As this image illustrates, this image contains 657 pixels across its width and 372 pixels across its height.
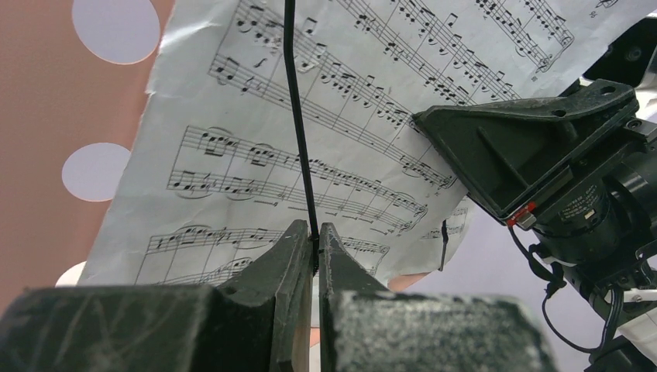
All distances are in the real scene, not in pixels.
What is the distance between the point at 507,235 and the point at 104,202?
81.1cm

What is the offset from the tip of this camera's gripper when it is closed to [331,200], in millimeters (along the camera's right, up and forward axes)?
(8, 11, 48)

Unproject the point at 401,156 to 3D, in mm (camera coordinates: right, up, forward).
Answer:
(45, 20, 202)

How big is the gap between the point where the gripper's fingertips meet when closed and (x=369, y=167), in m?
0.063

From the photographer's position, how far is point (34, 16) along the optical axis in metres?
0.081

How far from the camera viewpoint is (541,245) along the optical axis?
0.279 m

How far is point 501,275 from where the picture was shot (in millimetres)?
774

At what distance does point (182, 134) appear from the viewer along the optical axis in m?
0.123

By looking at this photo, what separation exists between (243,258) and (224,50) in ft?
0.361

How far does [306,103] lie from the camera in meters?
0.160

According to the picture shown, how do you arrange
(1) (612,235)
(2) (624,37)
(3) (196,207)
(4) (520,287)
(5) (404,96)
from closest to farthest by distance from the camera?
(3) (196,207) < (5) (404,96) < (2) (624,37) < (1) (612,235) < (4) (520,287)

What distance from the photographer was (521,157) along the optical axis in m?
0.201

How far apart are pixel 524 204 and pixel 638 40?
0.397 ft

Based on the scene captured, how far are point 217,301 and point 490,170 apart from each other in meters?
0.202

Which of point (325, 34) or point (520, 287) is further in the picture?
point (520, 287)

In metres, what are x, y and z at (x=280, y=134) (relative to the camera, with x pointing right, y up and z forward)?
(-0.021, 0.026, 0.156)

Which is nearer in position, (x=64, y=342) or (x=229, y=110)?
(x=64, y=342)

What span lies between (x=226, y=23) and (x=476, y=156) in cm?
15.4

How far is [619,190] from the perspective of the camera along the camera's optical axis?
0.235 metres

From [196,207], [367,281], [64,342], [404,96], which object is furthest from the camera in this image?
[404,96]

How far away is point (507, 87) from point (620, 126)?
0.068m

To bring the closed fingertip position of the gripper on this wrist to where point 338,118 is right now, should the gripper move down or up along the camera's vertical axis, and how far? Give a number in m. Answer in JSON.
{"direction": "up", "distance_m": 0.053}

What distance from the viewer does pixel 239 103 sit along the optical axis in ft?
0.429

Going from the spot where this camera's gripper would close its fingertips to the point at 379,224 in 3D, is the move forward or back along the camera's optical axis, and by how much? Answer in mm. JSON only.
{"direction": "forward", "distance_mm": 81}

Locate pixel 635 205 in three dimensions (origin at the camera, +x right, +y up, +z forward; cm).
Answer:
(22.2, -1.1, 23.8)

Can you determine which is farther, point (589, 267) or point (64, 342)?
point (589, 267)

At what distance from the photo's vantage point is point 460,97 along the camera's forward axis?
19.3 centimetres
